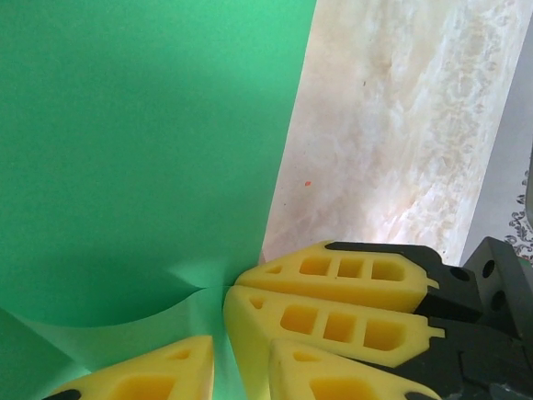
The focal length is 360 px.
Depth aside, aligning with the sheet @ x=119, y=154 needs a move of twenty-nine millimetres left and forty-nine millimetres up.
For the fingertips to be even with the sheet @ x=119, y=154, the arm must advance fourteen millimetres.
